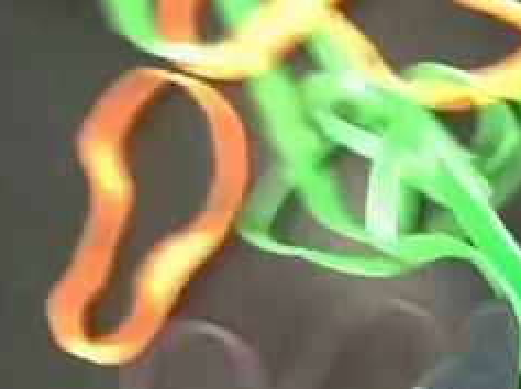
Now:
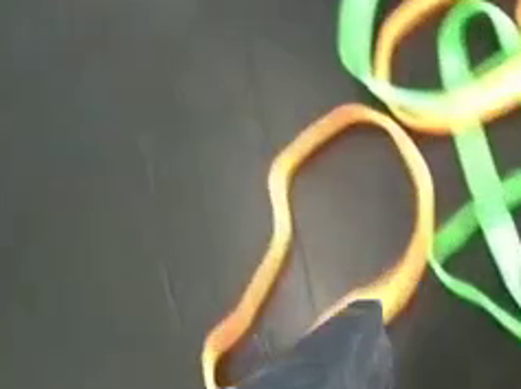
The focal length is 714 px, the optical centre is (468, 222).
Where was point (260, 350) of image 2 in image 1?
[109, 305]
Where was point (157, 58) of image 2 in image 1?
out of view
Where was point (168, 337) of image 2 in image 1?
[28, 308]
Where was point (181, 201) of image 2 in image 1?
[16, 187]
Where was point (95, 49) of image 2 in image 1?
out of view
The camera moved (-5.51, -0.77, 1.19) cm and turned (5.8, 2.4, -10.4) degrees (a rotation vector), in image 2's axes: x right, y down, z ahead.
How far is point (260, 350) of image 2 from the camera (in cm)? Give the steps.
Match in image 1: (109, 305)
Lens distortion: small
With the camera's turn undone = (109, 305) rotated by (-5.8, -2.4, 10.4) degrees = (50, 310)
Disparity in x = 50 - 260 = -210 px
Pixels from centre = 50 - 468 = -418 px
Depth = (focal length × move right - pixels from centre × move ahead) / disparity = (714 × (-5.51) - (-418) × 1.19) / (-210) = (-3934.14 - (-497.42)) / (-210) = -3436.72 / (-210) = 16.4 cm
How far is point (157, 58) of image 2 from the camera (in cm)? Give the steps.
Match in image 1: out of view, so can't triangulate
Depth by eye ≈ 17.2 cm
